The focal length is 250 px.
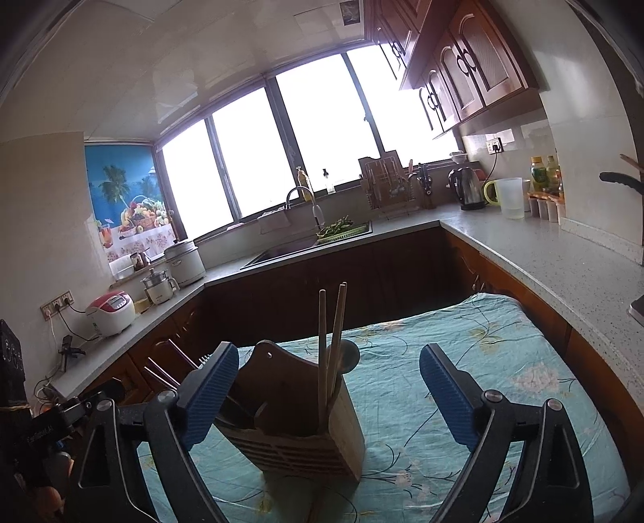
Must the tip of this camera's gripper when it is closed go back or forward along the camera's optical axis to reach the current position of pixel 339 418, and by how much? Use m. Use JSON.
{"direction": "forward", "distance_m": 0.072}

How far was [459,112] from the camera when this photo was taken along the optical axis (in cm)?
89.4

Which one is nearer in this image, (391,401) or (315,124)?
(391,401)

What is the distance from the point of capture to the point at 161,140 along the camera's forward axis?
1.823m

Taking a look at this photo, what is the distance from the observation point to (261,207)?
2.002 m

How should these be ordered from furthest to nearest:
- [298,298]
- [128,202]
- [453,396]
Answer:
[128,202] > [298,298] > [453,396]

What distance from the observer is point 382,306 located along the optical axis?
132.8 cm

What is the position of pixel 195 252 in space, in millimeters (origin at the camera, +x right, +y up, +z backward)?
(-944, 163, -1591)

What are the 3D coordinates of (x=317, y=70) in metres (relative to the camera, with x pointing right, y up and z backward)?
(-0.080, 1.668, -1.505)

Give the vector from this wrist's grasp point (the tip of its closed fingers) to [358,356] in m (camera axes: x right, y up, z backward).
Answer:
(0.030, -0.045, -0.111)

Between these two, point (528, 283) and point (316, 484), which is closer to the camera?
point (316, 484)

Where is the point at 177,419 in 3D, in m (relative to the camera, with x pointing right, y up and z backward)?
(-0.049, -0.047, -0.060)

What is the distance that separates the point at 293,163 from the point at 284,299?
3.610 ft

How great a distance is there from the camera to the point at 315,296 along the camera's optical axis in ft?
4.437

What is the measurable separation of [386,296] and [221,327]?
1.069 m

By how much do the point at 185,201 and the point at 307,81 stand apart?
1.571m

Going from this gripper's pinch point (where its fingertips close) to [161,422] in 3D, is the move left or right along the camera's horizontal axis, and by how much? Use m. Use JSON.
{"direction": "left", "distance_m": 0.051}

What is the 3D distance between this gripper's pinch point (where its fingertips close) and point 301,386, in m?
0.140

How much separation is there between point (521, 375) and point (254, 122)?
7.396 ft

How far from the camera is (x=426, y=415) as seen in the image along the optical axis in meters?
0.281

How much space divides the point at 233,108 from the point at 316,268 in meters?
1.686

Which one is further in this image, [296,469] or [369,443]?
[369,443]

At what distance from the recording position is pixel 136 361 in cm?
84.4

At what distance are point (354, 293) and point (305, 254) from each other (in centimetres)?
33.0

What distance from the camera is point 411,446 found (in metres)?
0.243

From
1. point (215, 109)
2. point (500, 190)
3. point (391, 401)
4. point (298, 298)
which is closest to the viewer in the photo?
point (391, 401)

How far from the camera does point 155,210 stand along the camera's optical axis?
6.094ft
